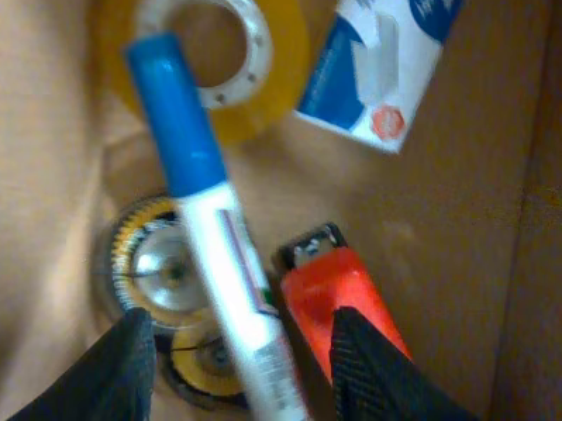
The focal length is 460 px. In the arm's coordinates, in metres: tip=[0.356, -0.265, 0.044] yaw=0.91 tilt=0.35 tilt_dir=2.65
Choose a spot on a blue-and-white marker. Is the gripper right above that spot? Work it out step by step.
Blue-and-white marker: pixel (226, 258)
Going straight down, the gripper lands at: (248, 295)
Offset right in the image ~ -0.006 m
Offset up in the image ~ 0.009 m
Image right, in the arm's axes = (cos(yaw), sin(yaw)) = (cos(0.91), sin(0.91)) = (0.614, 0.790)
Image up, in the arm's axes = (-sin(yaw), cos(yaw)) = (-0.790, 0.614)
Move = offset right * image right + offset up * image up = -0.006 * (0.614, 0.790) + 0.009 * (-0.790, 0.614) = (-0.011, 0.001) m
Goal = tip + move = (0.356, -0.265) + (-0.011, 0.001) = (0.345, -0.264) m
Length of the move = sqrt((-0.011)**2 + 0.001**2) = 0.011 m
Lined up (within 0.02 m)? 0.011 < 0.02, so yes
